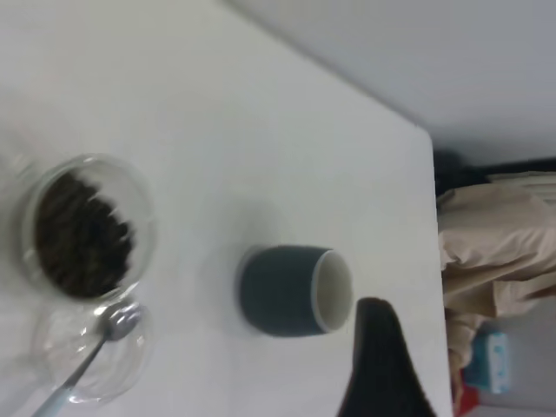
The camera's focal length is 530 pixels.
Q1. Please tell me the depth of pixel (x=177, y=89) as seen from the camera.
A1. 49.5 centimetres.

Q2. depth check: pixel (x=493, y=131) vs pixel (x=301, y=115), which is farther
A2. Pixel (x=493, y=131).

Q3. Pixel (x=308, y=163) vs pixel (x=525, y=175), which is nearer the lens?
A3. Pixel (x=308, y=163).

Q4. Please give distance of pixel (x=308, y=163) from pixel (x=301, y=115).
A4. 6.1 centimetres.

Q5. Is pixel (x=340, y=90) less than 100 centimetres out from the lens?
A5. Yes.

